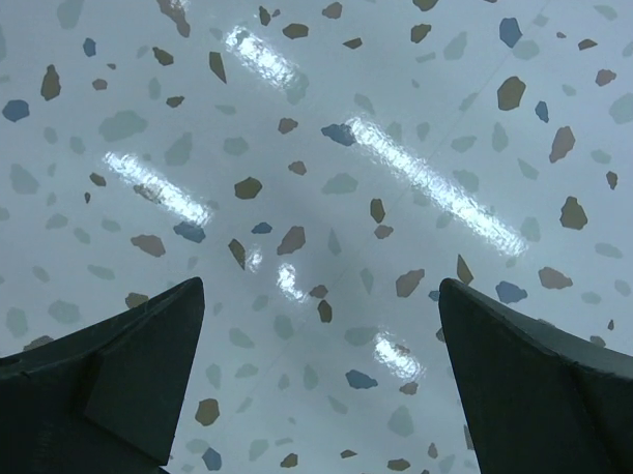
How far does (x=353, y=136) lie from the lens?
0.230 m

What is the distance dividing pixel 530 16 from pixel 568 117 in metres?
0.059

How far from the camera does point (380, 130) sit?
0.228m

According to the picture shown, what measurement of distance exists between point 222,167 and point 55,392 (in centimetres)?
18.0

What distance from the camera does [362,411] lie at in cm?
24.8

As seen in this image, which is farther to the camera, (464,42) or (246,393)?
(246,393)

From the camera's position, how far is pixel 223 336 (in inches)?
9.70

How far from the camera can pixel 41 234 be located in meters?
0.244

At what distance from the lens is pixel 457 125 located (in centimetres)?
22.6

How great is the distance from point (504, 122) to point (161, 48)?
0.196 meters

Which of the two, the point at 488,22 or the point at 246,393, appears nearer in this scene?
the point at 488,22

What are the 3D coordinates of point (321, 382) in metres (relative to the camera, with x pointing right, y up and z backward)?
(0.003, -0.089, -0.247)

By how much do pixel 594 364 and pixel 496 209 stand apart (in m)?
0.168

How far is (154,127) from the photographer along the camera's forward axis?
0.767 ft

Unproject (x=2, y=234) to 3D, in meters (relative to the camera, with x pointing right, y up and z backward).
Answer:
(-0.188, 0.002, -0.245)

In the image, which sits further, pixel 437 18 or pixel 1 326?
pixel 1 326

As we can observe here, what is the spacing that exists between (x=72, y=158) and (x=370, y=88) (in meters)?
0.177

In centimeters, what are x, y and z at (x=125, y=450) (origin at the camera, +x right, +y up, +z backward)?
(-4.3, -4.8, -9.2)

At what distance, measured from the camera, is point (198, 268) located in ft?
0.795

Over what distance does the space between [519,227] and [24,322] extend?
0.994 feet

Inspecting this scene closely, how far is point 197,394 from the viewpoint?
0.251m
